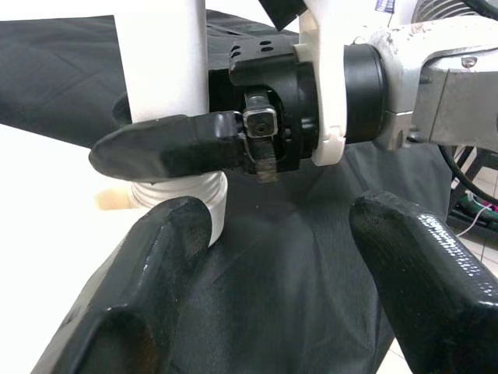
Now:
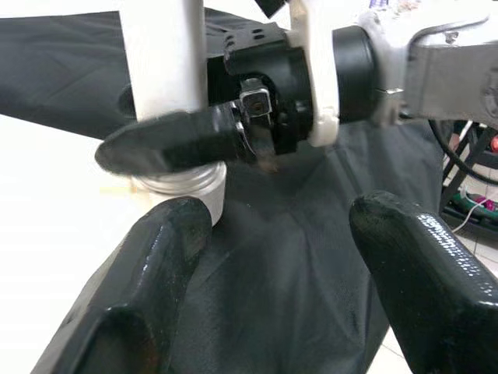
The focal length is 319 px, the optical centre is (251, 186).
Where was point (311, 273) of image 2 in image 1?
[320, 275]
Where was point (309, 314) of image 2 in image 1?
[318, 316]
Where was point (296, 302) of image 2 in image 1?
[306, 304]
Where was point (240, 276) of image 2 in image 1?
[249, 278]
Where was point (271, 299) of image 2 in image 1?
[280, 301]
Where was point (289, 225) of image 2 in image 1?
[298, 226]
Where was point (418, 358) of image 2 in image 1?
on the gripper
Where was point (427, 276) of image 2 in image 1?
on the gripper
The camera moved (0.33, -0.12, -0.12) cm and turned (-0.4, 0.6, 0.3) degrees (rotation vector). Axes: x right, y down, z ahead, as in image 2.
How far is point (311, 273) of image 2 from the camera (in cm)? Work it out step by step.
Match in image 1: (320, 275)
Lens distortion: small
With the camera's turn undone = (320, 275) rotated by (0.4, -0.6, -0.3) degrees = (317, 272)
Disparity in x = 317 - 311 = 6 px, too small to triangulate
Depth ~ 19.3 cm
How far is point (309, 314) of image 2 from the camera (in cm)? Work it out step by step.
Match in image 1: (318, 316)
Lens distortion: small
With the camera's turn undone = (318, 316) rotated by (0.4, -0.6, -0.3) degrees = (315, 313)
Disparity in x = 315 - 309 = 6 px, too small to triangulate
Depth ~ 17.4 cm
